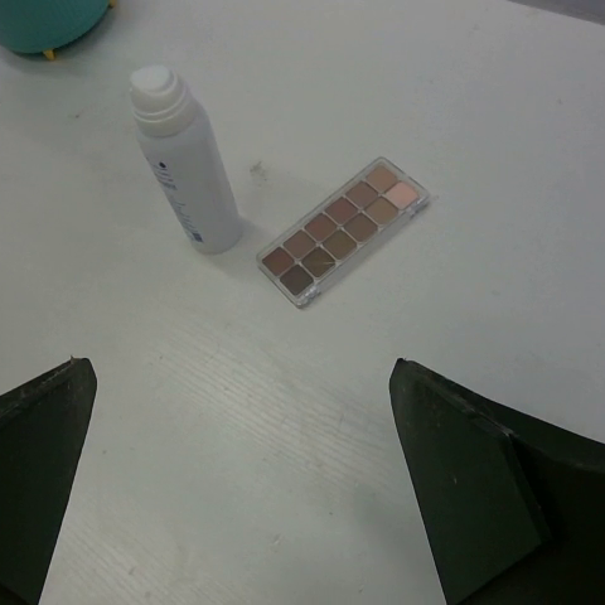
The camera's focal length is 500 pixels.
Q1. Which way should I push the palette to get it closer to the white bottle at (174, 131): right or left, from the camera's view?
[A] right
[B] left
A1. [B]

Q2. Which side of the white bottle at (174, 131) would I tap, left or right as seen in the image, to move it closer to the palette?
[A] left
[B] right
A2. [A]

